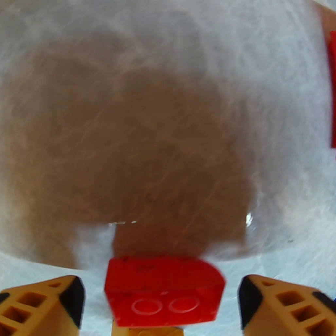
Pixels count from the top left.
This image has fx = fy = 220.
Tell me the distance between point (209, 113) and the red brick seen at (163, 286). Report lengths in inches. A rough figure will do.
Just about 3in.
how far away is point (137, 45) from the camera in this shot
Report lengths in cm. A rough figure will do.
About 7cm.
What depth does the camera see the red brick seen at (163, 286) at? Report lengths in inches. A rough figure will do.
It's roughly 3in from the lens.
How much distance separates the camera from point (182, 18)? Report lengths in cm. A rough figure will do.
Maybe 6cm.
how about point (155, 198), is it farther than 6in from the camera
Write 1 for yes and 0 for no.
0
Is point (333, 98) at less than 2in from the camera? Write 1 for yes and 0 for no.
0
